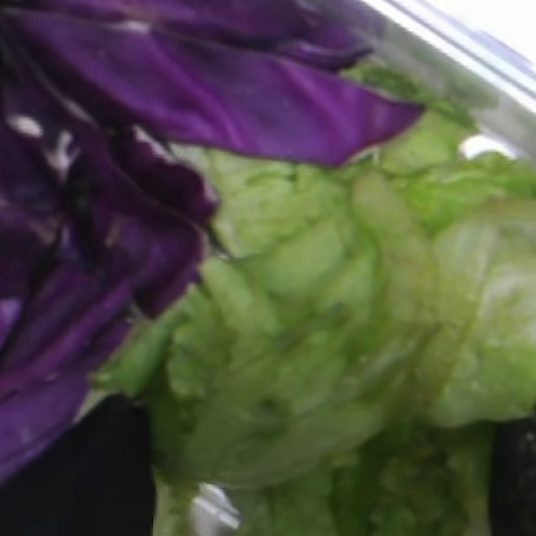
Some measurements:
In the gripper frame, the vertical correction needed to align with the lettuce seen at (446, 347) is 2 centimeters up.
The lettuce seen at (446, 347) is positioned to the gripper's right.
